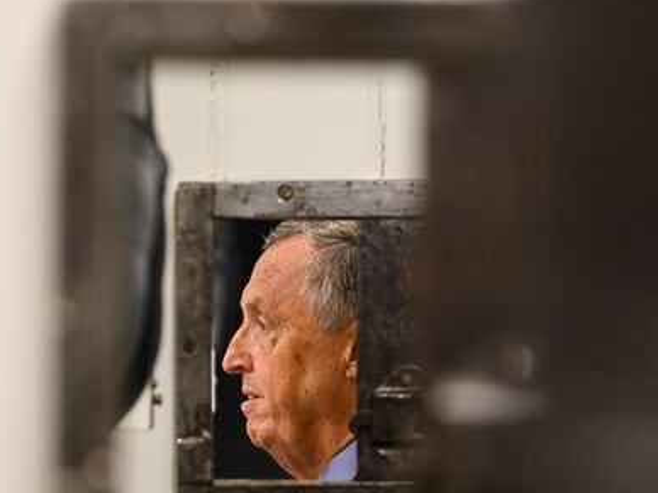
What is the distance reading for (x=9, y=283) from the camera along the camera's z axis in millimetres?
707

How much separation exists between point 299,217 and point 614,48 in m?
0.76

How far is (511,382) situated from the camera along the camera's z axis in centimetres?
36

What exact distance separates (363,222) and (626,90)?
0.75m

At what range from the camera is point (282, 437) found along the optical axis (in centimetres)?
120

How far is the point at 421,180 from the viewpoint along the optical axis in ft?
3.44

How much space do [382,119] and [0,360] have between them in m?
0.43

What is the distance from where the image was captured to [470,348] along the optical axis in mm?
424

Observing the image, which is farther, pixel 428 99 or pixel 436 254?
pixel 428 99

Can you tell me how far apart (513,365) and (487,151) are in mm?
105

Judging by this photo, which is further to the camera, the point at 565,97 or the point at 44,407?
the point at 44,407

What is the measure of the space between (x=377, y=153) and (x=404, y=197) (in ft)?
0.19

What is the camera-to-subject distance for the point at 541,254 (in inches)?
13.3

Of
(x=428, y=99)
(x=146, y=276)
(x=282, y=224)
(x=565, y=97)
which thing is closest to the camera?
(x=565, y=97)

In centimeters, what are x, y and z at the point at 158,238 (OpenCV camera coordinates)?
(-14, -1, 85)

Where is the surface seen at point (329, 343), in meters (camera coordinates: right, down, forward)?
(0.00, 0.12, 1.25)

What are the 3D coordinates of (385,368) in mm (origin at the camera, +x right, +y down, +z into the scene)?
(60, 128, 1090)

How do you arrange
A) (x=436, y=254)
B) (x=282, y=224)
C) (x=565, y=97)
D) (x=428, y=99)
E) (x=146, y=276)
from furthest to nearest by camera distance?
(x=282, y=224) > (x=146, y=276) > (x=428, y=99) > (x=436, y=254) > (x=565, y=97)

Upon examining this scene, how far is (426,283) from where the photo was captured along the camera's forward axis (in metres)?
0.47

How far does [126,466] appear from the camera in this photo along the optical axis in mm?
919

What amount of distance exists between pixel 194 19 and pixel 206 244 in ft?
1.04

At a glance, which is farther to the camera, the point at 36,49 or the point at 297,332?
the point at 297,332

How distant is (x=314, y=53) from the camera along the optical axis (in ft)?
2.24
